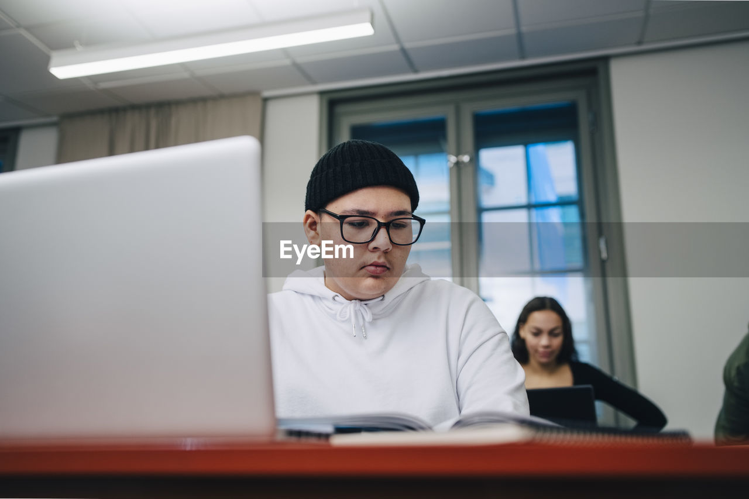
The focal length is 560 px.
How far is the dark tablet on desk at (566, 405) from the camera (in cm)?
174.1
